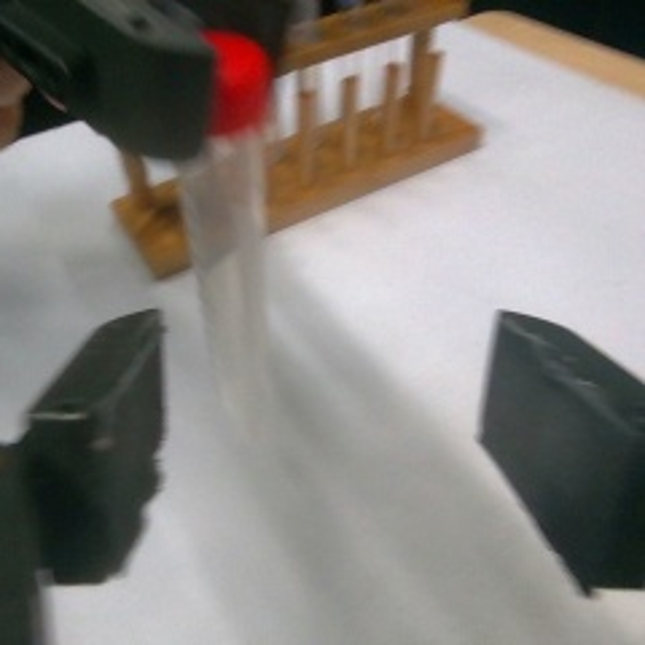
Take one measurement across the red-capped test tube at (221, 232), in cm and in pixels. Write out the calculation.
True size ≈ 1.5 cm
Endpoints: (188, 232), (264, 232)
Apparent size = 264 - 188 = 76 px
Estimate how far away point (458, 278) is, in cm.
31.1
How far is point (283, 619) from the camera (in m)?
0.201
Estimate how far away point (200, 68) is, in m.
0.082
